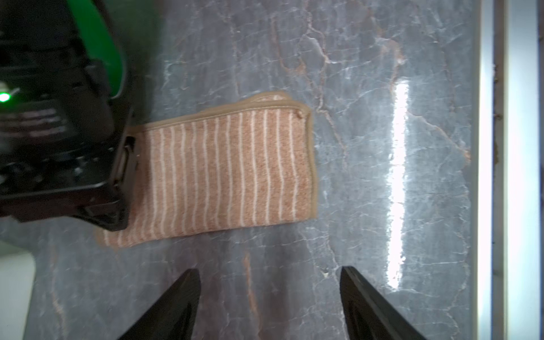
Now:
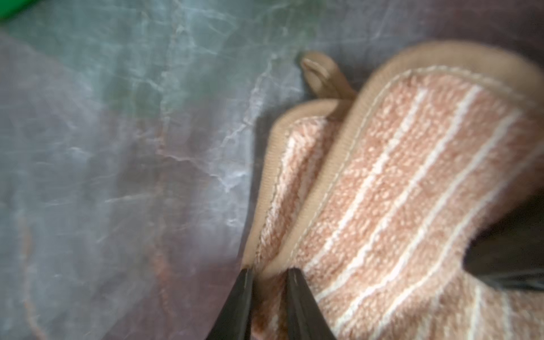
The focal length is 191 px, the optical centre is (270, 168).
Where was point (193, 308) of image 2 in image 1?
[130, 259]
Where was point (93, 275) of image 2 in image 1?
[84, 261]
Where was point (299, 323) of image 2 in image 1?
on the gripper
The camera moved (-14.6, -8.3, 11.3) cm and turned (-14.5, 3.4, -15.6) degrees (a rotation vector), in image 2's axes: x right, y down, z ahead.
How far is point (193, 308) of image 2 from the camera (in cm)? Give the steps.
Same point in image 1: (130, 259)
Lens distortion: small, but non-square pixels can throw off triangulation
Estimated depth: about 11.2 cm
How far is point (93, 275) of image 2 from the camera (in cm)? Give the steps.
Same point in image 1: (84, 261)
Lens distortion: small, but non-square pixels can throw off triangulation
Estimated depth: about 12.1 cm
